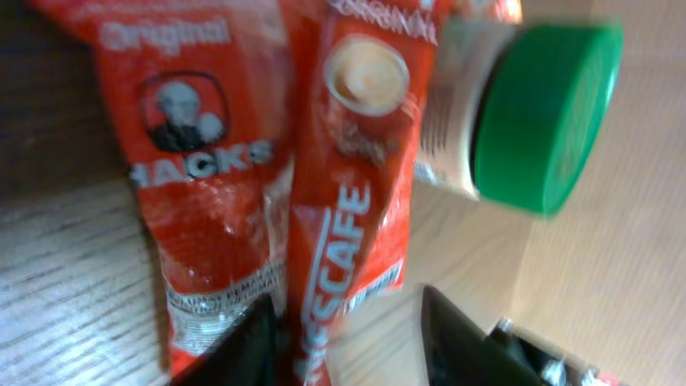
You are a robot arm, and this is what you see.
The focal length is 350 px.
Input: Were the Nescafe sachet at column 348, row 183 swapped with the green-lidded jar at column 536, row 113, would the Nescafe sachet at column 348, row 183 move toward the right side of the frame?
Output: yes
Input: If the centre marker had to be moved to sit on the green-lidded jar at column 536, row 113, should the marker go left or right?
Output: right
